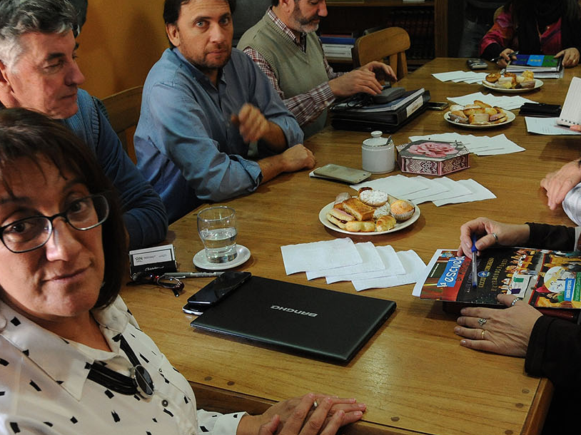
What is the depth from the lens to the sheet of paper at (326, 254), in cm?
159.5
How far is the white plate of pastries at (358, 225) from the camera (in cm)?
173.4
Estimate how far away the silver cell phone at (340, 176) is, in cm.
208.8
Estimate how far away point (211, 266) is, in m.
1.599
